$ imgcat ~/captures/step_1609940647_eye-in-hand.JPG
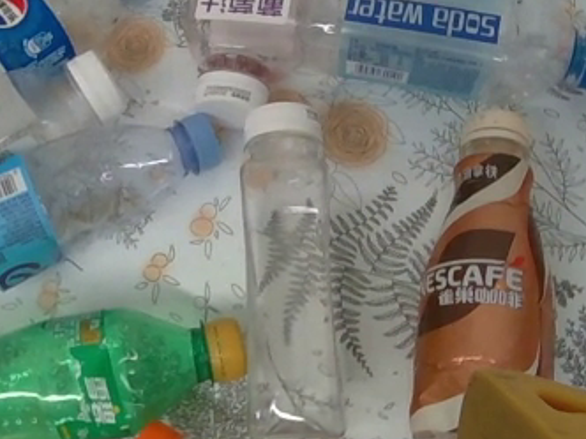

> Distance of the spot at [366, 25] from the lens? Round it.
~35 cm
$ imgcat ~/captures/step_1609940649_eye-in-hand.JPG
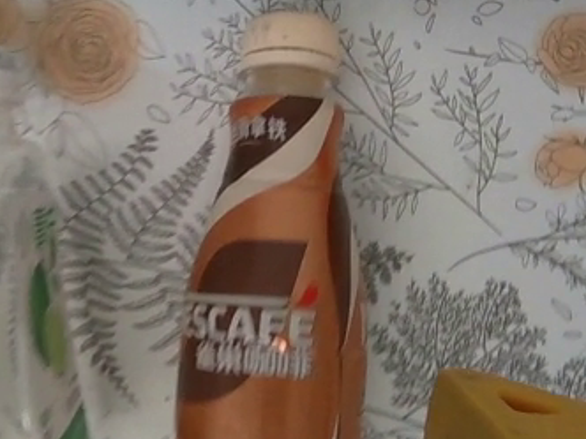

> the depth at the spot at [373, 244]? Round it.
~25 cm
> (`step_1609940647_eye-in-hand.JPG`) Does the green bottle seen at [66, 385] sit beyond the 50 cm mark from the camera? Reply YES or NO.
NO
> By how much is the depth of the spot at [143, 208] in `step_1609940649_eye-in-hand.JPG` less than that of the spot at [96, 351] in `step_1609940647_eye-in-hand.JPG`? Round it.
7 cm
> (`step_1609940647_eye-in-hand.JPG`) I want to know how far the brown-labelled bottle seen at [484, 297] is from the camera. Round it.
~31 cm
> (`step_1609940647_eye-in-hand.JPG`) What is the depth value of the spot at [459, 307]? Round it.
~31 cm
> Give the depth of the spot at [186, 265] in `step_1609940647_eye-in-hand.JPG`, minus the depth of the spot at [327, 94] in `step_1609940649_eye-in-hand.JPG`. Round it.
16 cm
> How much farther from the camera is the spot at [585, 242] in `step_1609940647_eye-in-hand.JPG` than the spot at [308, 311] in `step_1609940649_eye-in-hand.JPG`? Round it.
18 cm
